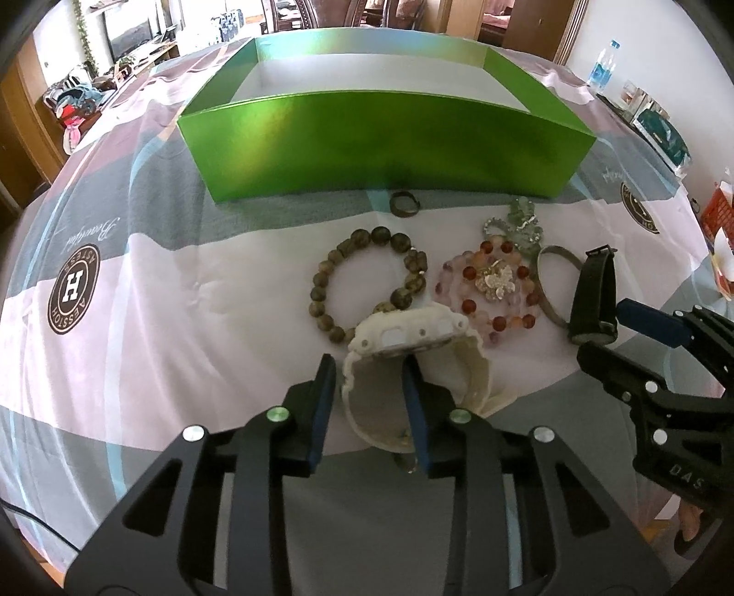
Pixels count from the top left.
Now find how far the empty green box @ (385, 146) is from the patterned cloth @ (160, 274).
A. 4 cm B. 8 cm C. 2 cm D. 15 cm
D
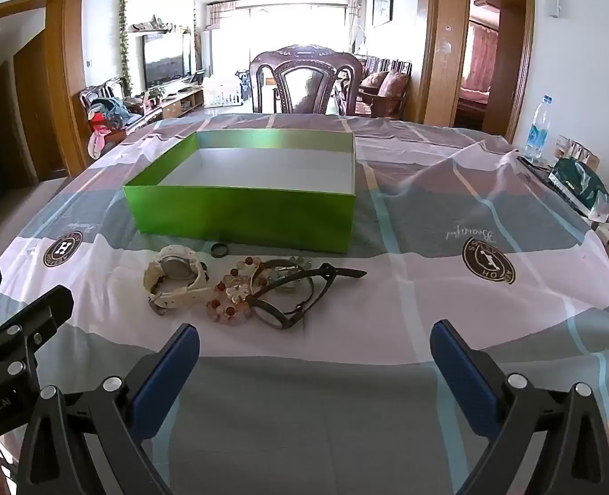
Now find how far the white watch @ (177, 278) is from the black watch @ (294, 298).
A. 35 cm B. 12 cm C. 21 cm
B
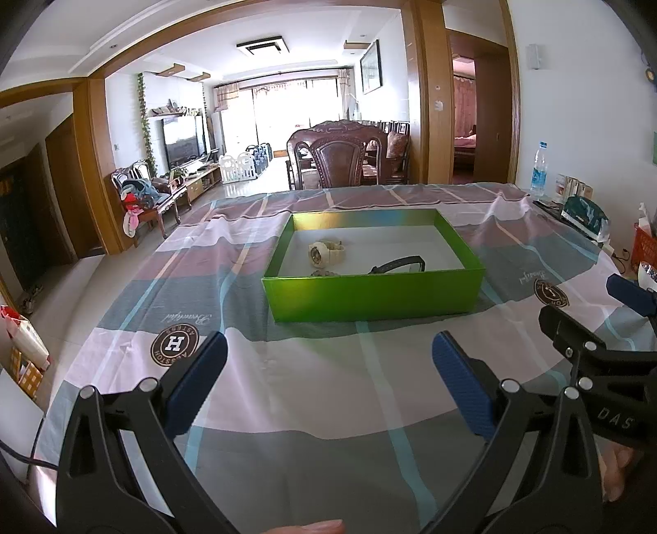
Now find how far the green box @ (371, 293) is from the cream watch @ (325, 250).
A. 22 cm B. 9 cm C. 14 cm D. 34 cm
C
